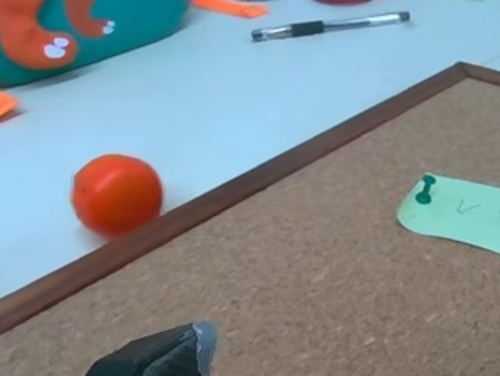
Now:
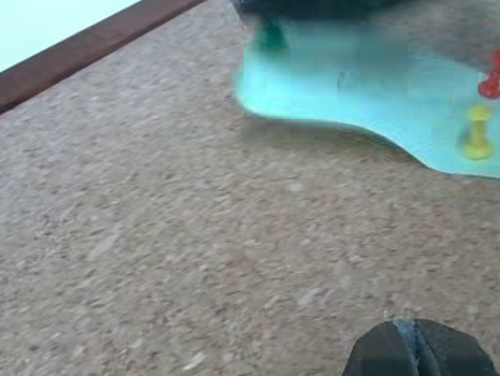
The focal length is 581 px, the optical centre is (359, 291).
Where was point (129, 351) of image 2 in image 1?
[335, 331]
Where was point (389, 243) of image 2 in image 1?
[479, 295]
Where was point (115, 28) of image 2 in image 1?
[320, 144]
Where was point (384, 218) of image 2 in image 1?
[479, 281]
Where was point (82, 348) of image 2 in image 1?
[312, 327]
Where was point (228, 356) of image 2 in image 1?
[386, 340]
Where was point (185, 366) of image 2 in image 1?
[364, 342]
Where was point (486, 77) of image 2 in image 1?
out of view
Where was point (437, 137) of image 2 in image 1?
out of view
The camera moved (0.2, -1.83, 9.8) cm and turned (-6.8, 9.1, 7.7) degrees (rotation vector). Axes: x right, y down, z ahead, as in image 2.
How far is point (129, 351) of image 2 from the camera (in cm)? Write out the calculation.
In image 1: (335, 331)
Lens distortion: small
Without the rotation = (335, 331) rotated by (6.8, -9.1, -7.7) degrees = (242, 271)
Shift in x = 242 − 129 = 113 px
Pixels from centre = 242 − 359 = -117 px
Depth = (focal length × move right − pixels from centre × move ahead) ÷ shift = (581 × 0.2 − (-117) × 9.8) ÷ 113 = (116.2 − (-1146.6)) ÷ 113 = 1262.8 ÷ 113 = 11.2 cm
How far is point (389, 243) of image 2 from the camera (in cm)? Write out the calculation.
In image 1: (479, 295)
Lens distortion: small
Without the rotation = (479, 295) rotated by (6.8, -9.1, -7.7) degrees = (381, 217)
Shift in y = 217 − 243 = -26 px
Pixels from centre = 217 − 291 = -74 px
Depth = (focal length × move down − pixels from centre × move ahead) ÷ shift = (581 × (-1.83) − (-74) × 9.8) ÷ (-26) = (-1063.23 − (-725.2)) ÷ (-26) = -338.03 ÷ (-26) = 13.0 cm
